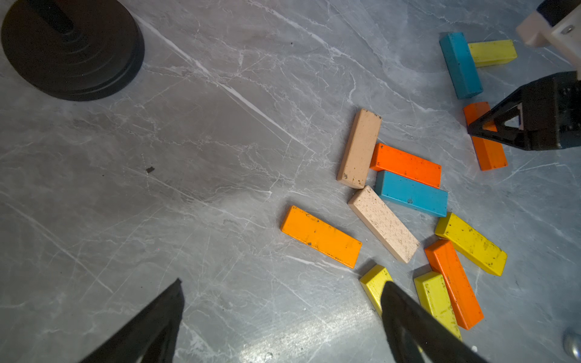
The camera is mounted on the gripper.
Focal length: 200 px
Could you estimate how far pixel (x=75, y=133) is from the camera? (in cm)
That's 19.7 cm.
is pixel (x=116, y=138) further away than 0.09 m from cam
Yes.
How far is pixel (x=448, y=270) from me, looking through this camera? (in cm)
Somewhere near 23.4 cm.
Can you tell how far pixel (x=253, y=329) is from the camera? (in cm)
Depth: 19.9 cm.
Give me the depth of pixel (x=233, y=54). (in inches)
About 9.5 in.
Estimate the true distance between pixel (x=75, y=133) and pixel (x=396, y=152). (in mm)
That's roughly 342 mm.
